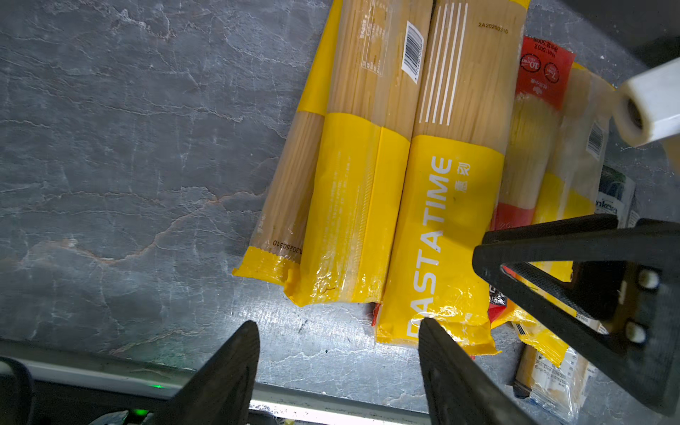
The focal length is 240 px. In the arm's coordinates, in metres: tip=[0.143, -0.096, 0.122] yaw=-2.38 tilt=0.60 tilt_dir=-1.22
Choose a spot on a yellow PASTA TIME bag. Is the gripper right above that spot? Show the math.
Yellow PASTA TIME bag: at (442, 221)
Spot straight below the gripper: (313, 293)
Gap right in the image ≈ 0.098 m
Gap up in the image ≈ 0.045 m
Image right, in the arm's axes = (cos(yaw), sin(yaw)) = (cos(-2.38), sin(-2.38)) = (-0.724, -0.690)
Image up, in the arm's axes = (-sin(yaw), cos(yaw)) = (0.690, -0.724)
Move = gap right × image right + gap up × image up = 0.098 × (-0.724, -0.690) + 0.045 × (0.690, -0.724) = (-0.040, -0.100) m
Goal = tip + move = (0.143, -0.096) + (-0.040, -0.100) = (0.103, -0.196) m
Distance to move = √((-0.040)² + (-0.100)²) = 0.108 m
Lined up (within 0.02 m)? 0.108 ≥ 0.02, so no
